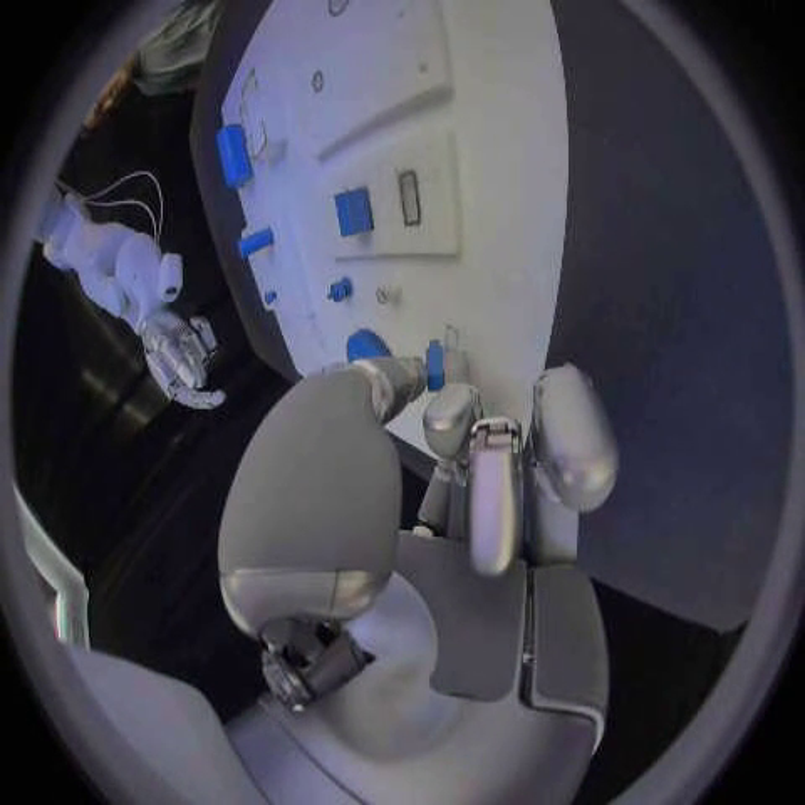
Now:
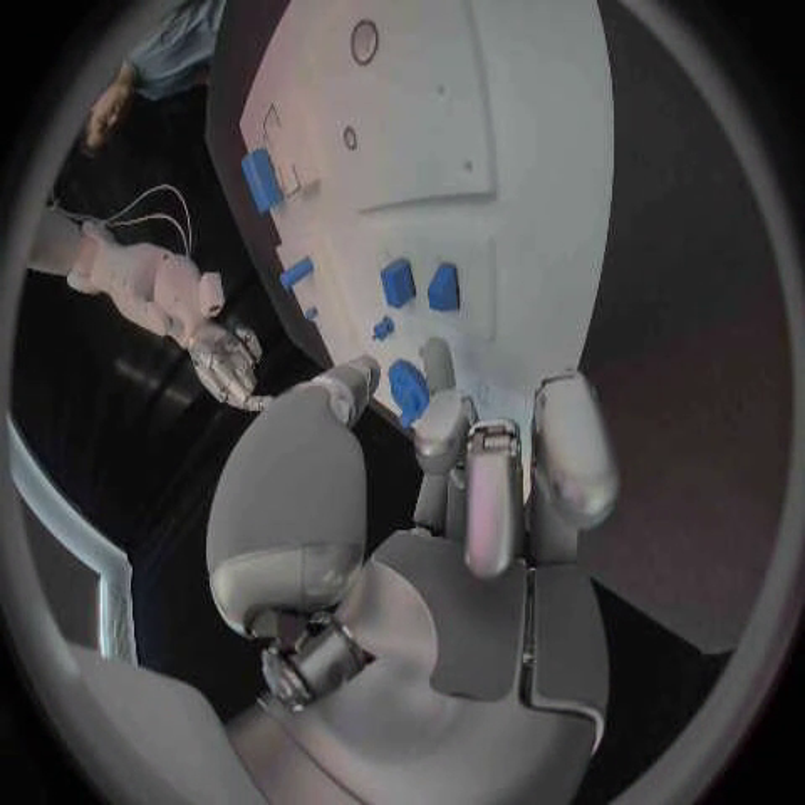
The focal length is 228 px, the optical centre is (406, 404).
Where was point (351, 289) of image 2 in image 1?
[309, 253]
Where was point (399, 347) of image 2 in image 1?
[358, 310]
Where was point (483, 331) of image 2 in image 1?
[447, 243]
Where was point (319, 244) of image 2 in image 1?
[281, 209]
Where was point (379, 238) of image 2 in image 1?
[338, 176]
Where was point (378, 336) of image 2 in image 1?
[334, 295]
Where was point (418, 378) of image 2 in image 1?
[378, 342]
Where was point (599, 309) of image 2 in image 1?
[573, 181]
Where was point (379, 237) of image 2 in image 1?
[338, 174]
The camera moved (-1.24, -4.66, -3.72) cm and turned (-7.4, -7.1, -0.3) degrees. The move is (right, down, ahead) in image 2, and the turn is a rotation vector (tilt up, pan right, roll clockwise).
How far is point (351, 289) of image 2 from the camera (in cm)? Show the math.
Match in image 1: (309, 253)
Lens distortion: too large to triangulate
Estimated depth ≈ 22.1 cm
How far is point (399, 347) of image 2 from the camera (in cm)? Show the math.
Match in image 1: (358, 310)
Lens distortion: too large to triangulate
Estimated depth ≈ 23.3 cm
